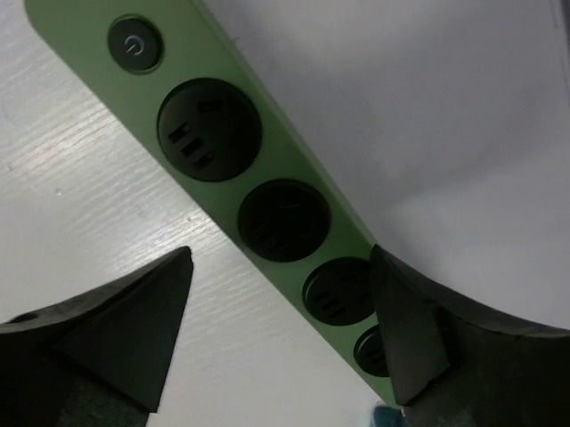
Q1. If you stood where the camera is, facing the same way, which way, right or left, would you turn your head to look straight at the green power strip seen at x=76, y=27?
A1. Left

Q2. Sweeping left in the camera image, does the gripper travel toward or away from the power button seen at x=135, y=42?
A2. Toward

